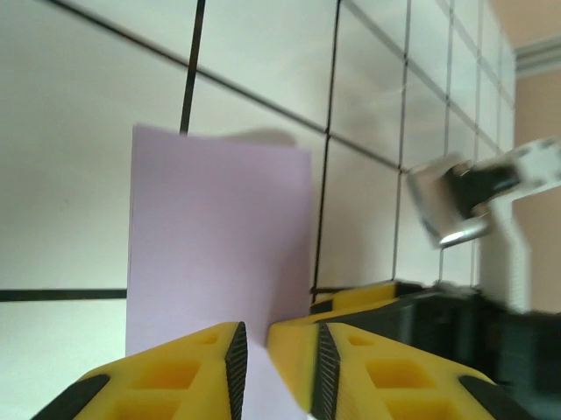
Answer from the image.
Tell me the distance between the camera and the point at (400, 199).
approximately 29.2cm
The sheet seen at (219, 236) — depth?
approximately 16.4cm
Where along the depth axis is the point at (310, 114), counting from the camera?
approximately 21.2cm
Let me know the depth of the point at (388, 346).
approximately 7.5cm
